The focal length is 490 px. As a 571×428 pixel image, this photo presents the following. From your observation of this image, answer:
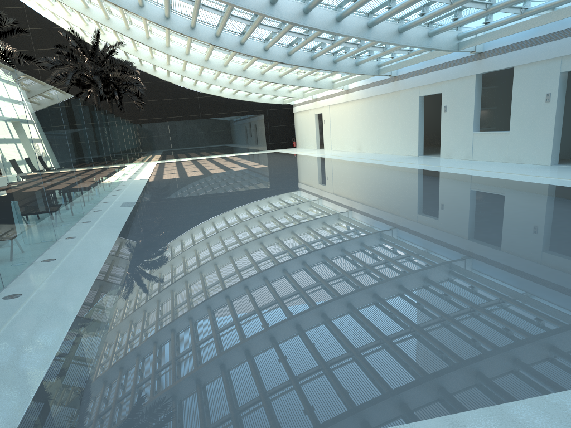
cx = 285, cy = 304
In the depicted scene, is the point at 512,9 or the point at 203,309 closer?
the point at 203,309

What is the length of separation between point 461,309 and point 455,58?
15.4m

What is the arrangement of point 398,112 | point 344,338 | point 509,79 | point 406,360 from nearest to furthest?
point 406,360, point 344,338, point 509,79, point 398,112

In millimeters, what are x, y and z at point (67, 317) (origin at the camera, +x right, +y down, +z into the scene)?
(-2062, 128, 4605)

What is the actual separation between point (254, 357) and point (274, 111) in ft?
123

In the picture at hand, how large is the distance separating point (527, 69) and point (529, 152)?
2191 mm

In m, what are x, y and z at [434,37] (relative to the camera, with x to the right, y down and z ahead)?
(4.43, -7.95, 14.45)

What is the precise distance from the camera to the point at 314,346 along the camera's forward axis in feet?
11.7

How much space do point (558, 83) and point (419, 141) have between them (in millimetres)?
7589

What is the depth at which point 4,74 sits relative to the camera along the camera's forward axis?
6.79m

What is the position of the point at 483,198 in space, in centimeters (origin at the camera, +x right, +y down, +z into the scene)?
(373, -201, 917)

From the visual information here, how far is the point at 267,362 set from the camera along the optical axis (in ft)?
11.1

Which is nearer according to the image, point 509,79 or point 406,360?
point 406,360

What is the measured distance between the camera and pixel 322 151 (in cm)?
3028

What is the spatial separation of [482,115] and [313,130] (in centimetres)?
1761

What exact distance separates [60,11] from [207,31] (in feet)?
47.3

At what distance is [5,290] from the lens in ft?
18.2

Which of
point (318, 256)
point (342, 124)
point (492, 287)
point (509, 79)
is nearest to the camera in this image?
point (492, 287)

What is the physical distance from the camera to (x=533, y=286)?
440cm

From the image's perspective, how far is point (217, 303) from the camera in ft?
15.3

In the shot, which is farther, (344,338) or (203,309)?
(203,309)

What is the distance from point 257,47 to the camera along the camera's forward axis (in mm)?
18999

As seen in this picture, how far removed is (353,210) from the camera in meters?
8.98
